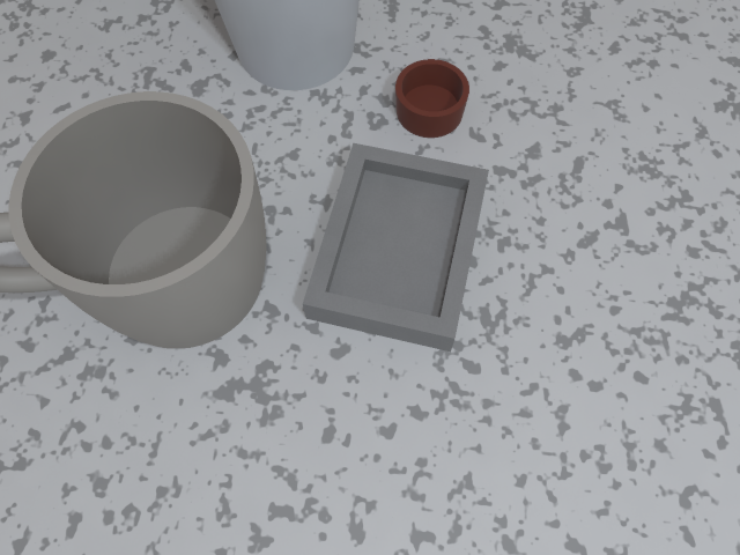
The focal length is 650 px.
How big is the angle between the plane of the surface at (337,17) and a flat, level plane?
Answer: approximately 84 deg
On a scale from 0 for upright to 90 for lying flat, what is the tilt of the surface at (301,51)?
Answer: approximately 6 deg
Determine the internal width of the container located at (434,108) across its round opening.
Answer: approximately 1.1in
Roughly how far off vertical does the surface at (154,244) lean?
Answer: approximately 90 deg
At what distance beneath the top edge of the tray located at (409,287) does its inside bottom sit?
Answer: approximately 0.3in
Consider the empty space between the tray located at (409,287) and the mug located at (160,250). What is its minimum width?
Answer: approximately 0.7in
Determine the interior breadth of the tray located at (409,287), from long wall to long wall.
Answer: approximately 1.8in
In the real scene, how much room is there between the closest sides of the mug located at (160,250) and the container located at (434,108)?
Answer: approximately 3.3in
